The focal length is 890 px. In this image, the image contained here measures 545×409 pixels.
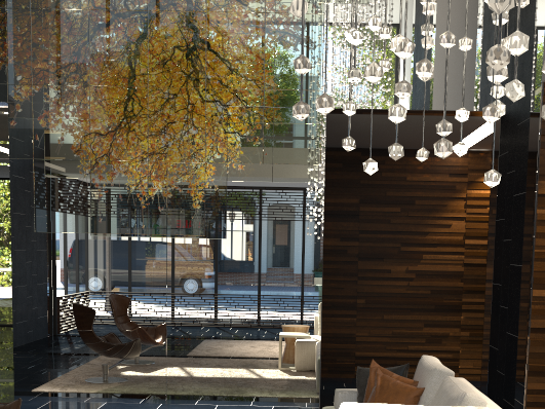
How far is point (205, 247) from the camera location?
8023 millimetres

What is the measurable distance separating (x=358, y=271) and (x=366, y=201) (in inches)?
33.4

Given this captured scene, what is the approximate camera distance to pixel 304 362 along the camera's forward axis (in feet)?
26.0

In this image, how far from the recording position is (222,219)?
8.03 metres

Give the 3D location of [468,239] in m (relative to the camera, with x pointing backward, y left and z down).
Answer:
(-10.82, -2.39, 0.43)

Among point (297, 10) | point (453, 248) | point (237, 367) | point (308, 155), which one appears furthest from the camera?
point (453, 248)

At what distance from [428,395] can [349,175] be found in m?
5.85

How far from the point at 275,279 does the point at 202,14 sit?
90.6 inches

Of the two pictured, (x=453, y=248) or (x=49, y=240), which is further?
(x=453, y=248)

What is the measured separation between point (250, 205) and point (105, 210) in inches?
56.3

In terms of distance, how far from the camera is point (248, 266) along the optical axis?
799 cm

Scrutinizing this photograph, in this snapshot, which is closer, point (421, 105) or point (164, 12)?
point (164, 12)

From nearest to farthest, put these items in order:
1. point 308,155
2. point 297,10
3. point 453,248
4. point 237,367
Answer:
point 297,10
point 308,155
point 237,367
point 453,248

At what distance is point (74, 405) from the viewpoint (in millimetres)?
7991

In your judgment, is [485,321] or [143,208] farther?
[485,321]

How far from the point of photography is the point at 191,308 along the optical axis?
800 centimetres

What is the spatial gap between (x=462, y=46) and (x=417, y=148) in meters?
8.52

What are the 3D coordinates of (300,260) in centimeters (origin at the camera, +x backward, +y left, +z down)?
(-798, -25, 50)

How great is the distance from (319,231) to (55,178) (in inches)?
91.3

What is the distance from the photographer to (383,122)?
8824 millimetres

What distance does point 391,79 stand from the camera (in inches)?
316

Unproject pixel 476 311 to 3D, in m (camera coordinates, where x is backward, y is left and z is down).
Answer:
(-10.78, -2.51, 1.31)

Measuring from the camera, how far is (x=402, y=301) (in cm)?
1080
